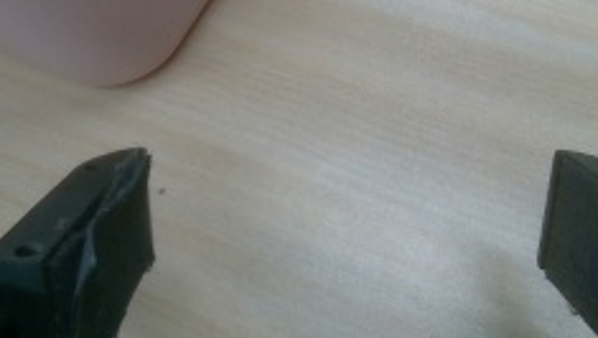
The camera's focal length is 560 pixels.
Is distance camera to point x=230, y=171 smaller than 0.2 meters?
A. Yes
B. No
A.
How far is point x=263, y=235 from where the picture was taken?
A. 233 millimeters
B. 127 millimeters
B.
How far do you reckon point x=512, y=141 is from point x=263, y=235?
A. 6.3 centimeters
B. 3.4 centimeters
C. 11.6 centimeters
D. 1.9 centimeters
A.
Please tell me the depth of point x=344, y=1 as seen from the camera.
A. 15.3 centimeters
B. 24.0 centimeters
A.
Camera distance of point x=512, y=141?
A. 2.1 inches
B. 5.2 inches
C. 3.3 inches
B.
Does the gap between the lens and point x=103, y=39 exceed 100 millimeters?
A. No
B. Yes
B.
